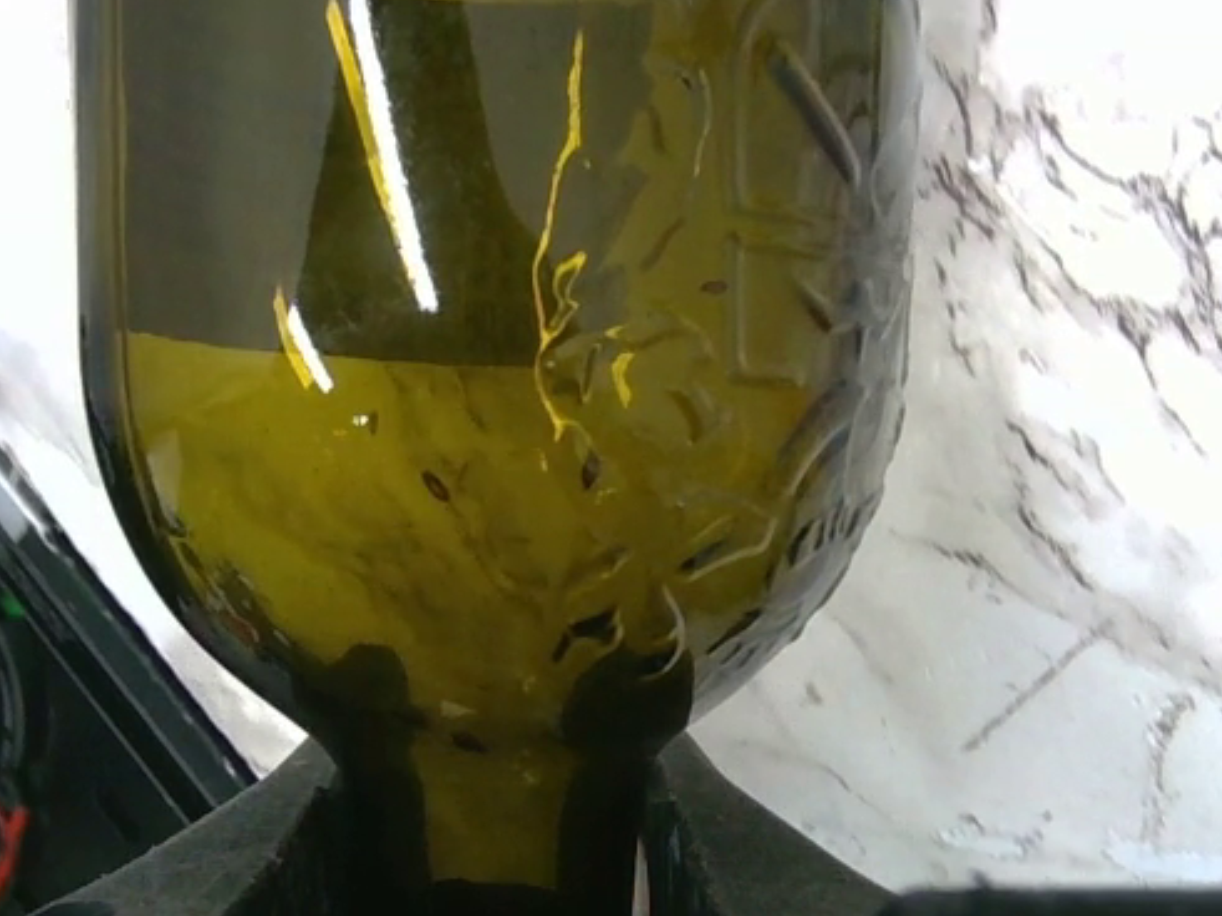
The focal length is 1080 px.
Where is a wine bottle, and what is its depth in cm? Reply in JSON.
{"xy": [491, 205], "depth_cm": 7.9}
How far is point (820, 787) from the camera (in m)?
0.196
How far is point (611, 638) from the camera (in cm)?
8.9
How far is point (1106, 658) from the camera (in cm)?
17.6
